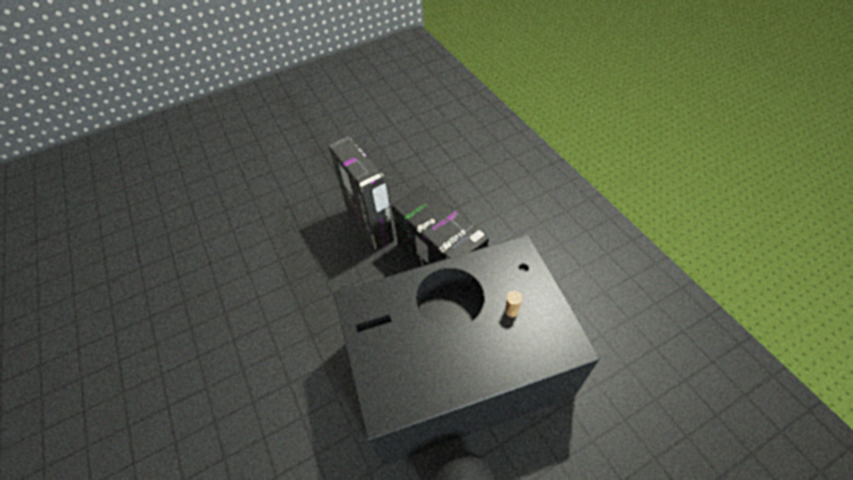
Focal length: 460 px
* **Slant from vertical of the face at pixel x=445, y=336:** 90°
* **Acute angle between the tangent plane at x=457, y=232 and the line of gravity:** 90°
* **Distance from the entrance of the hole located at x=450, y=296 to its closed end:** 0.03 meters
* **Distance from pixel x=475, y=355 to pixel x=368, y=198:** 0.17 meters
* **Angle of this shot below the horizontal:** 54°
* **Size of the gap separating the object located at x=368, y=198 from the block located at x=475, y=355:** 0.08 meters
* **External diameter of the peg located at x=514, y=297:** 0.01 meters
